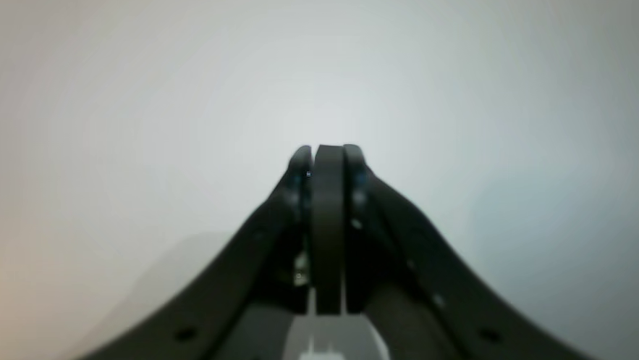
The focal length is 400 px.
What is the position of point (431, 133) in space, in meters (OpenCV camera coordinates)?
(0.057, -0.023, 0.196)

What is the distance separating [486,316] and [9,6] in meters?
0.254

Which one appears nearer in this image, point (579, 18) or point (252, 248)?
point (252, 248)

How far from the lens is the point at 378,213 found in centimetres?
8.9

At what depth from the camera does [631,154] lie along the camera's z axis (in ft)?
0.624

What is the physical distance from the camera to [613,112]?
0.196m

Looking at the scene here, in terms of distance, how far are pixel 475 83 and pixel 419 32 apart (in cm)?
4.1

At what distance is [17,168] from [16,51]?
0.187ft

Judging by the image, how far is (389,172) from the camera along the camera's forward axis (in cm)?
19.2

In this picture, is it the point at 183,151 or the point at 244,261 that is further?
the point at 183,151

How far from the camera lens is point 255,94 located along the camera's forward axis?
203 mm

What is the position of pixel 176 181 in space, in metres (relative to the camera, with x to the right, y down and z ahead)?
(-0.067, 0.001, 0.198)

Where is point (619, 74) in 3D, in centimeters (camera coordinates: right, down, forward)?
(16.4, -5.8, 20.1)

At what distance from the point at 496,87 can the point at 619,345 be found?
0.460ft

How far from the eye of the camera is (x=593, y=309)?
0.577 ft

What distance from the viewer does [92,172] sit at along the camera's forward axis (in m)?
0.201

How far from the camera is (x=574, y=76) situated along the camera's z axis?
20.1 centimetres

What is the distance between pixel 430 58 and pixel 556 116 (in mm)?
73

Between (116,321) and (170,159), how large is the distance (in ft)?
0.252

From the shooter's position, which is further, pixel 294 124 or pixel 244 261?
pixel 294 124

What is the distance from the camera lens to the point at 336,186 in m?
0.094
